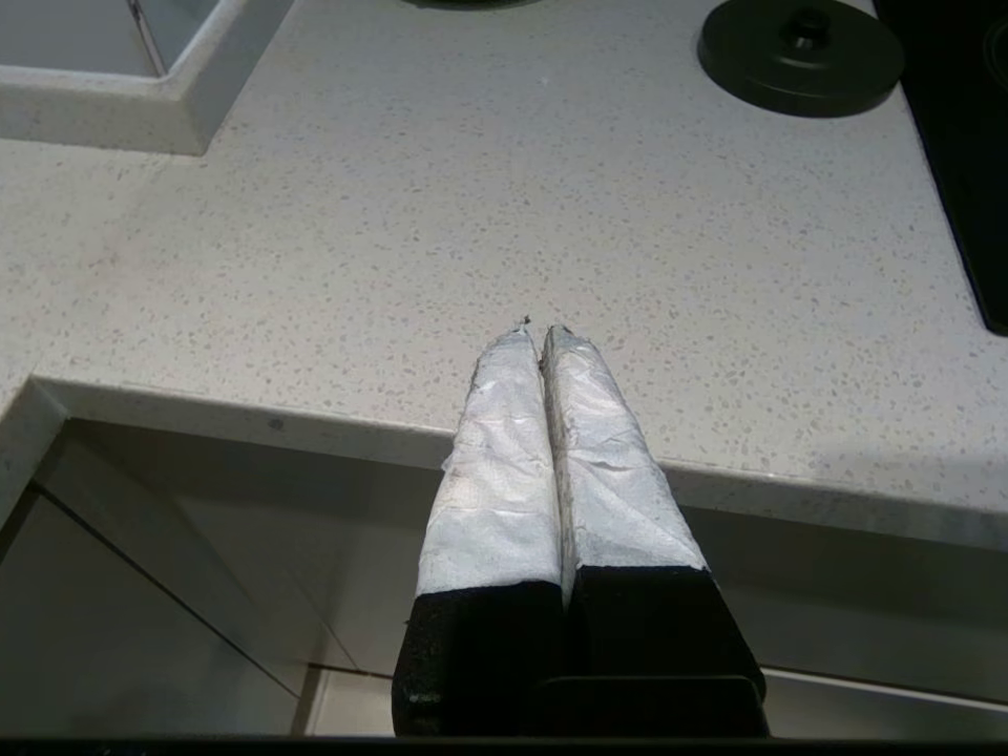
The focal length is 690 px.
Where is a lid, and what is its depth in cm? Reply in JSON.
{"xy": [800, 56], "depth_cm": 47.4}
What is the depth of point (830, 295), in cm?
37.2
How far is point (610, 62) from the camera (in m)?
0.497
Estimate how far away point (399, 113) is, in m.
0.464
